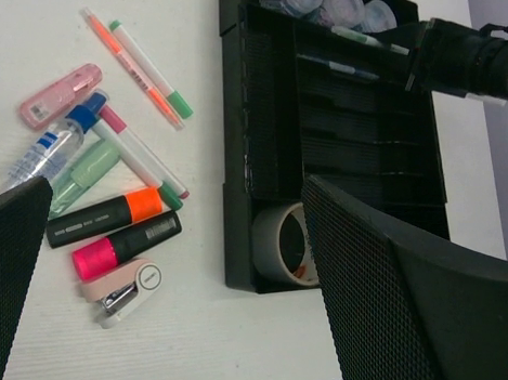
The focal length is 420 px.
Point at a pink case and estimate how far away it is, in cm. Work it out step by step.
Pixel: (61, 95)
Edges: (23, 121), (101, 71)
Apparent size = √((101 - 23)² + (121 - 71)²) = 93 px
Physical size ≈ 8.6 cm
Distance = focal length × physical size / apparent size = 420 × 8.6 / 93 = 38.8 cm
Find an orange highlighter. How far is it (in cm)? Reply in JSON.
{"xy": [106, 210], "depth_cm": 37.2}
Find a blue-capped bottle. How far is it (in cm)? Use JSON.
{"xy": [52, 151], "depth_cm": 34.6}
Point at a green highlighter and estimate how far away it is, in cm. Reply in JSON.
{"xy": [85, 175], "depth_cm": 37.2}
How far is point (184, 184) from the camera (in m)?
0.431
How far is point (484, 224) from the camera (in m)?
0.685
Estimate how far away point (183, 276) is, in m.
0.409
